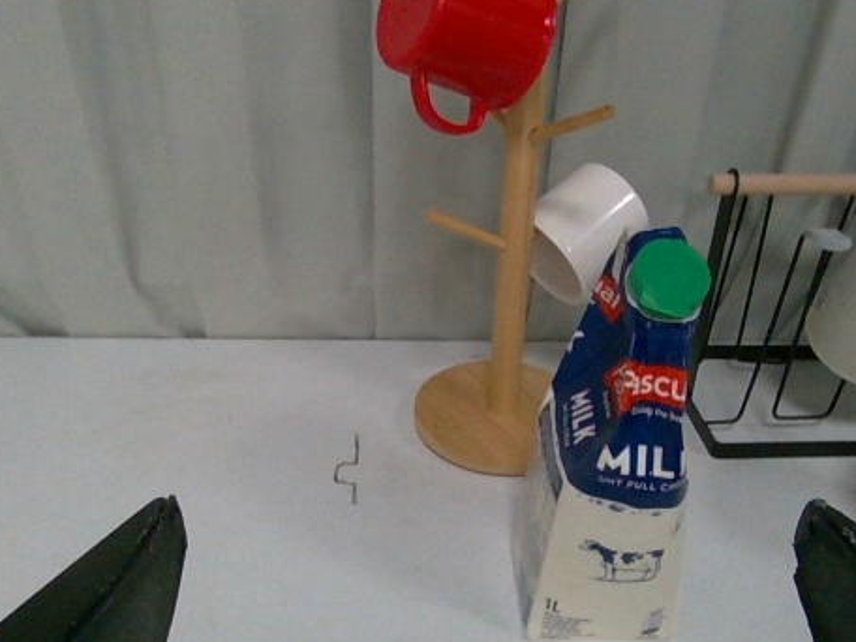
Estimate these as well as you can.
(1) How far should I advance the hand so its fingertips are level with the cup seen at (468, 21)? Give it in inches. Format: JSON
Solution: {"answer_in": 12.0}
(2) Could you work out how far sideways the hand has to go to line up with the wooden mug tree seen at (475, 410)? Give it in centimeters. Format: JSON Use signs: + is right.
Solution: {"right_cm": 4.0}
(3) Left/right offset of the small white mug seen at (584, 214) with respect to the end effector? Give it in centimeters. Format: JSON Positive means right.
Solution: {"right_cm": 10.1}
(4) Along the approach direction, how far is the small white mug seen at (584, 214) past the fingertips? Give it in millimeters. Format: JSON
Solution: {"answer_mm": 361}
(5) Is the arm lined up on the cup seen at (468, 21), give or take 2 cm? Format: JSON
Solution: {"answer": false}
